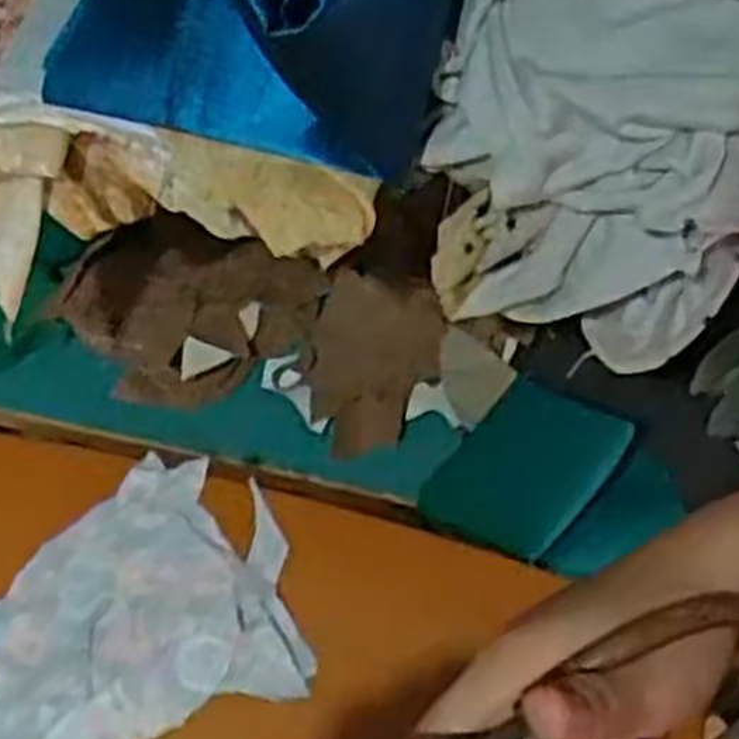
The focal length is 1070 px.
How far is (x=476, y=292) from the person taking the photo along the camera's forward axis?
1.746 ft

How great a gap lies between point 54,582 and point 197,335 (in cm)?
21.9

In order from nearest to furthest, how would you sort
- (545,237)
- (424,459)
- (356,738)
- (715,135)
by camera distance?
(715,135)
(545,237)
(356,738)
(424,459)

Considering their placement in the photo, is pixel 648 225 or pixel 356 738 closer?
pixel 648 225

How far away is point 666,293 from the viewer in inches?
20.09

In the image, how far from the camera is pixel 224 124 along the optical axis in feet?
1.616

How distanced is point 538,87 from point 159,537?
0.313 m

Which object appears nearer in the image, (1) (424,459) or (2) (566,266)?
(2) (566,266)

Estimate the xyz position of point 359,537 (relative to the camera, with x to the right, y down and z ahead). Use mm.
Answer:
(-4, 89, 593)

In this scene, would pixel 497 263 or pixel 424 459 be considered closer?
pixel 497 263

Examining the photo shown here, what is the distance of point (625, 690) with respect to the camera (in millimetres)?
295

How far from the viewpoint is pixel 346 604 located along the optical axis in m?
0.574

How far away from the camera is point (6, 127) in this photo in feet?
1.732

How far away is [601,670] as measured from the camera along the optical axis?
0.297 metres

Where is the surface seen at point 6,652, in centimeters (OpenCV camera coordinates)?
(-18.1, 13.9, 57.1)

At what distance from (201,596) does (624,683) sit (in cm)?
32.0

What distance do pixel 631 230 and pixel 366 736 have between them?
280 millimetres

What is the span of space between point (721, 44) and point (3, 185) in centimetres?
35.8

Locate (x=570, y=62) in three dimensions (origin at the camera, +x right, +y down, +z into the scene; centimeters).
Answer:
(8.8, -13.4, 45.1)

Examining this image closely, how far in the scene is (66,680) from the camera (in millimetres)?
563

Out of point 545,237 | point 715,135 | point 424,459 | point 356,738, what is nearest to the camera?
point 715,135

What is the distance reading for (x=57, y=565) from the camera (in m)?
0.596

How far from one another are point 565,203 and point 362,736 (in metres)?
0.280
